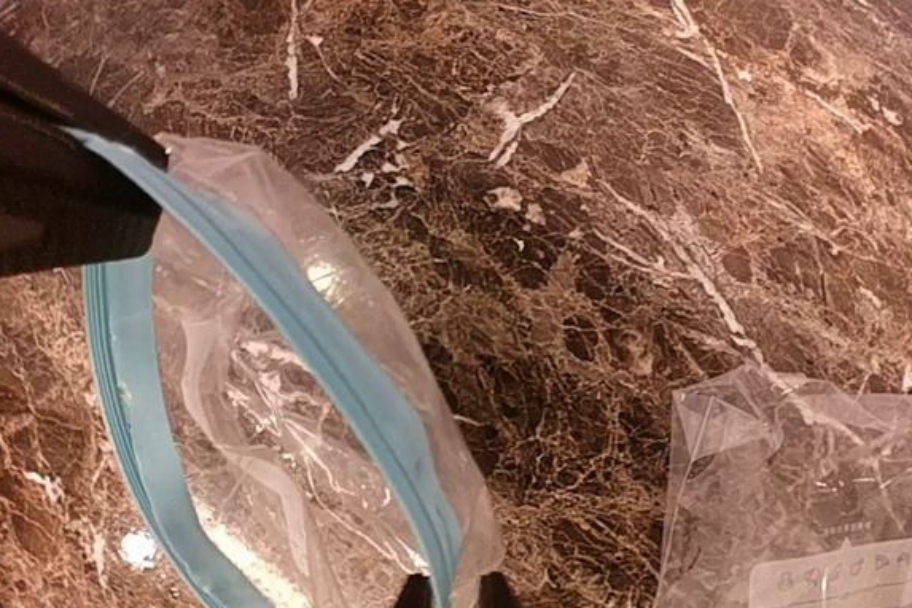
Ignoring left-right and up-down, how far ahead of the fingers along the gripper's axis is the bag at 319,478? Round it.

10 centimeters ahead.

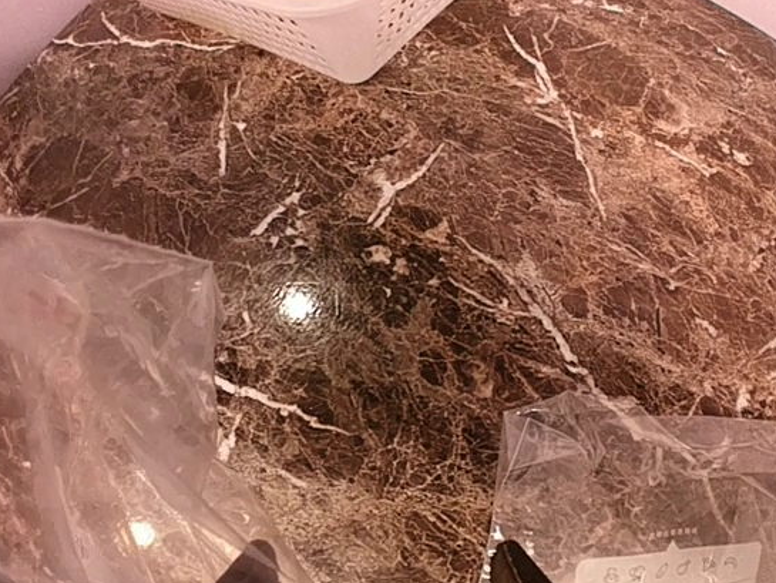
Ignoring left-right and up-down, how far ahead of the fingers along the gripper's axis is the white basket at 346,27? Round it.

21 centimeters ahead.

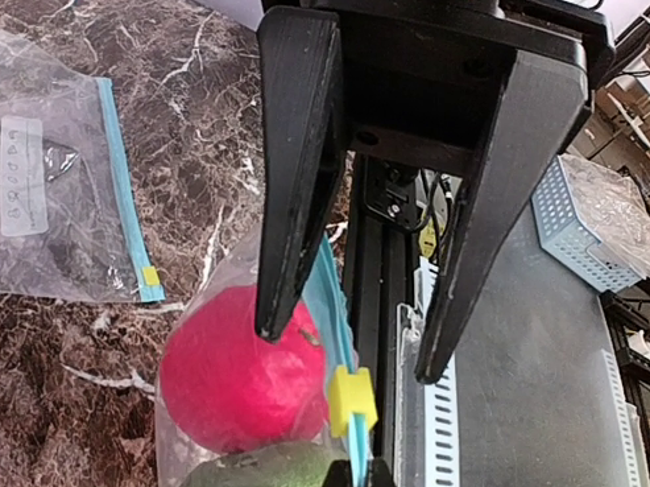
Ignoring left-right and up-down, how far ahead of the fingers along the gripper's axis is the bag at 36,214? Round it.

18 centimeters ahead.

